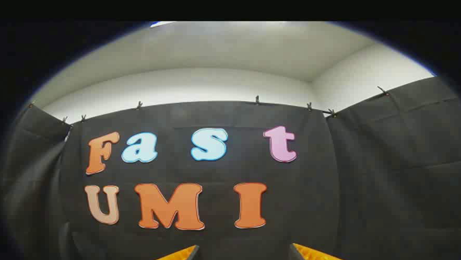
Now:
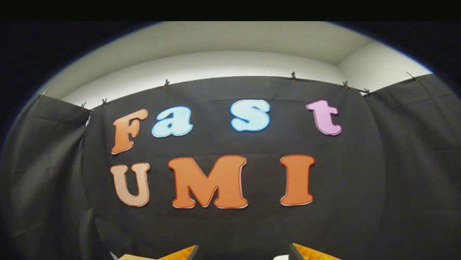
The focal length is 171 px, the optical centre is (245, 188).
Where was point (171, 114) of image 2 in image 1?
[139, 140]
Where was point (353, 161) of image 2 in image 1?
[307, 185]
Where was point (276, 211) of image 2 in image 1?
[231, 232]
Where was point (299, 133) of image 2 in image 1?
[254, 161]
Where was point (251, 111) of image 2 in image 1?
[210, 140]
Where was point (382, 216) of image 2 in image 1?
[339, 234]
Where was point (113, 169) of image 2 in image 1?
[87, 188]
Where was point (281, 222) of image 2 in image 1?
[235, 242]
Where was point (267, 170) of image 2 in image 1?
[222, 197]
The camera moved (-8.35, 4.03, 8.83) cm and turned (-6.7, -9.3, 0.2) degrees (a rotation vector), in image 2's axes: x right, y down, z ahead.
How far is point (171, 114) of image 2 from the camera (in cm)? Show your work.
Match in image 1: (139, 140)
Lens distortion: too large to triangulate
Depth ≈ 82.4 cm
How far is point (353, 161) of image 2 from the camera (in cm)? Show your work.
Match in image 1: (307, 185)
Lens distortion: too large to triangulate
Depth ≈ 81.2 cm
